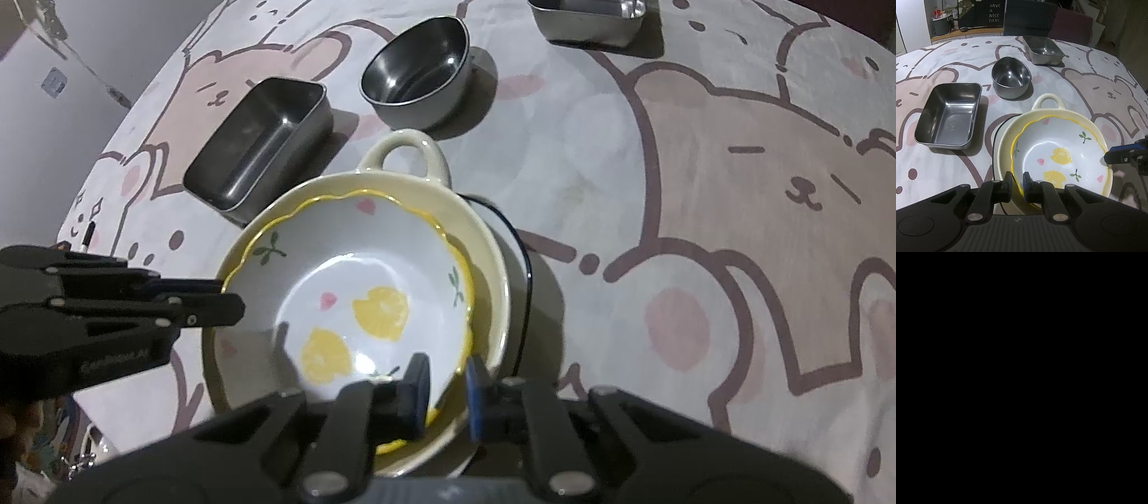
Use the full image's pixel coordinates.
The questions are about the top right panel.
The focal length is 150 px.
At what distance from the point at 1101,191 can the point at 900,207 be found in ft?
1.120

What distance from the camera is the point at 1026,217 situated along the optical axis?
0.186ft

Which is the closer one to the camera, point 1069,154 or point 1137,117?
point 1069,154

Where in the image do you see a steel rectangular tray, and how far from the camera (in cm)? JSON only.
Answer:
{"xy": [950, 116], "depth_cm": 27.4}

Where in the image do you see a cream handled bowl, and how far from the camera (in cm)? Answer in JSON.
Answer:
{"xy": [1048, 96], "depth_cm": 23.9}

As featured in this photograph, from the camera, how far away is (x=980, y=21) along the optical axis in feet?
5.181

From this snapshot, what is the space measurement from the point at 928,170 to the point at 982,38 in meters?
0.502

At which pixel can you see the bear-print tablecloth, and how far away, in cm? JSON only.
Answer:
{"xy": [911, 164], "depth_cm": 20.6}

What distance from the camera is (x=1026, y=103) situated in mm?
318

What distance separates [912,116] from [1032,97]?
285 millimetres

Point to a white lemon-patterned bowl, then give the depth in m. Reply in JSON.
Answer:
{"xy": [1058, 152], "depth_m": 0.231}

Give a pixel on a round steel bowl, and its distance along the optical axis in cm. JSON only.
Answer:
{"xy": [1010, 77], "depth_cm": 35.7}

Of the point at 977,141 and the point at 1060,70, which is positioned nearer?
the point at 977,141

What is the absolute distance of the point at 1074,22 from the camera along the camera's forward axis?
1524mm

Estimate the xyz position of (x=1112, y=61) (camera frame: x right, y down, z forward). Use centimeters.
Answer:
(45.5, -33.9, 57.4)

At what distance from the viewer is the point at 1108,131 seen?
318 millimetres

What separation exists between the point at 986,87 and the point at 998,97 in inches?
1.80

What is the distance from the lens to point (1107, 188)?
0.172 metres

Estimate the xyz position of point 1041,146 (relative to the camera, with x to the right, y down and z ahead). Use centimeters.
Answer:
(3.2, 3.4, 23.3)

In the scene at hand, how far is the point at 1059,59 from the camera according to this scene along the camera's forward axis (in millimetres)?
394

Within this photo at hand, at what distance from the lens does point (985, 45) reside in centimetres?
44.4

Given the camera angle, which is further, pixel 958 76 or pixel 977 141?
pixel 958 76
